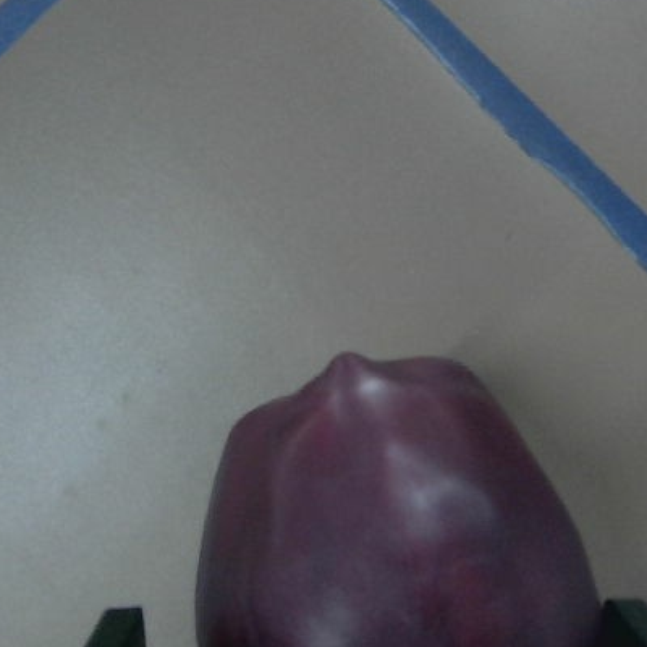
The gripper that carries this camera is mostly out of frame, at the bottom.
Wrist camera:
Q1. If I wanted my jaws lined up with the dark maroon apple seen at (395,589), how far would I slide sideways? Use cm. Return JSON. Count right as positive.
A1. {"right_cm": 0.2}

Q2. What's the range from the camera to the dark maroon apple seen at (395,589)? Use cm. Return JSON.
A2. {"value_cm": 12.8}

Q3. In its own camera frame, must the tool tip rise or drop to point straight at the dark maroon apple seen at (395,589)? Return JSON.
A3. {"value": "up"}

